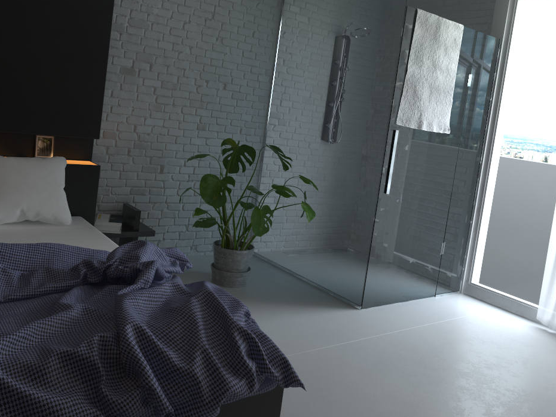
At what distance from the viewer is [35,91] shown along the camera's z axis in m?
3.29

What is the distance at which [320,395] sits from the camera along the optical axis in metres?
2.56

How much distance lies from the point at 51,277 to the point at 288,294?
208 cm

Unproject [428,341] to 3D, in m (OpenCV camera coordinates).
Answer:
(0.93, 0.82, 3.37)

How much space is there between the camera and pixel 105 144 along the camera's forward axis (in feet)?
12.6

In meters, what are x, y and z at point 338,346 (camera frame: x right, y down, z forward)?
(0.34, 0.79, 3.12)

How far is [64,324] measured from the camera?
5.39 feet

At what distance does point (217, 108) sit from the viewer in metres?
4.32

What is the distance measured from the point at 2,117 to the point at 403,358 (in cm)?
278

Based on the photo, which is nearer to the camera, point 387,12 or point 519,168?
point 387,12

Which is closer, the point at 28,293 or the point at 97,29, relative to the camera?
the point at 28,293

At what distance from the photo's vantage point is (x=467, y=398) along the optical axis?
2.72m

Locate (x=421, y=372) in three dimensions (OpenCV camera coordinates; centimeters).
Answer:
(77, 88, 294)

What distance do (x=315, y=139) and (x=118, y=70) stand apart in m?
1.57

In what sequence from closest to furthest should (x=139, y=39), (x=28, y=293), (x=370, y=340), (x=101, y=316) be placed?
(x=101, y=316) < (x=28, y=293) < (x=370, y=340) < (x=139, y=39)

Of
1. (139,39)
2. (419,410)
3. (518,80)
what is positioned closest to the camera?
(419,410)

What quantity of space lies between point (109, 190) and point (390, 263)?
2.13 metres

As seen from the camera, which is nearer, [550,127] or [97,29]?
[97,29]

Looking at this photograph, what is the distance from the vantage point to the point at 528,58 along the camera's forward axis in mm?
4023

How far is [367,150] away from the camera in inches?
145

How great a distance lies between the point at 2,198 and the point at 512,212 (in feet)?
11.8

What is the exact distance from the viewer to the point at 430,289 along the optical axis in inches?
167

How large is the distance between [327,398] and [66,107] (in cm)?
240
